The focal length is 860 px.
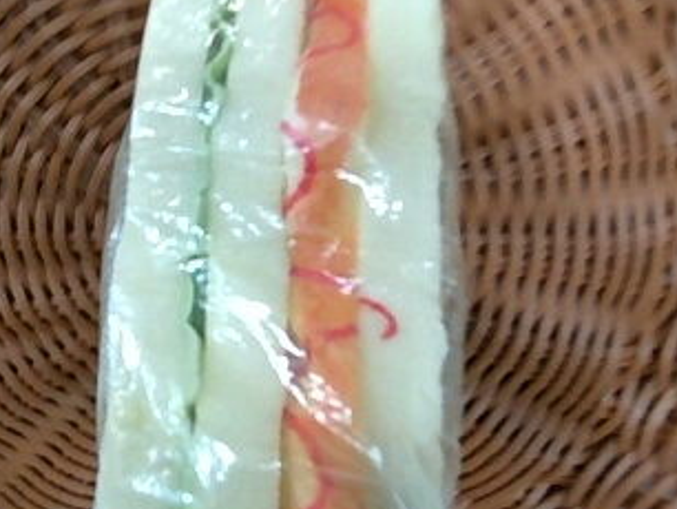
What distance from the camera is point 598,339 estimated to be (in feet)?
0.707

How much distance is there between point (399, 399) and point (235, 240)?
33 millimetres

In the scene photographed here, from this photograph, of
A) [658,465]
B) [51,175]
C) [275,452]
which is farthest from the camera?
[658,465]

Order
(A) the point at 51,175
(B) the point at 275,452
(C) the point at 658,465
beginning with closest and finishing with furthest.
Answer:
(B) the point at 275,452
(A) the point at 51,175
(C) the point at 658,465

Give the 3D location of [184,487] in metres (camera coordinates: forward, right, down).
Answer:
(0.123, -0.022, 0.033)

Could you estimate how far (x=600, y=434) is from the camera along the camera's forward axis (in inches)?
8.89

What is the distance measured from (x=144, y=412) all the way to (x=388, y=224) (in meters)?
0.045

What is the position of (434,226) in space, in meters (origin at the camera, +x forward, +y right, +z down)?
(0.131, 0.014, -0.004)

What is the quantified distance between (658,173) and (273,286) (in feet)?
0.381

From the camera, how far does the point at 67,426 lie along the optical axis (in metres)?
0.223

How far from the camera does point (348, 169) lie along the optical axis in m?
0.130

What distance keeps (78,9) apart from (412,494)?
0.124 meters

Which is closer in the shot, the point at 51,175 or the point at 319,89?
the point at 319,89

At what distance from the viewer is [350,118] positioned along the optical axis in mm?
133

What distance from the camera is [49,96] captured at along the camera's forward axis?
0.190 meters

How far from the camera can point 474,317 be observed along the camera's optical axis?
214mm

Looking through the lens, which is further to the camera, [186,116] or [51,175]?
[51,175]

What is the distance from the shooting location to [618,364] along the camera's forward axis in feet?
0.718

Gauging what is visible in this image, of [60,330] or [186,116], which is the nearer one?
[186,116]

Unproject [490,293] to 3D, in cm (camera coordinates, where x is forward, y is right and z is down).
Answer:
(20.9, 3.5, 0.9)

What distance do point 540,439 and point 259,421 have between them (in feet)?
0.399

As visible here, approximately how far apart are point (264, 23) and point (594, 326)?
118mm

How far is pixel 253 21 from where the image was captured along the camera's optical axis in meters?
0.139
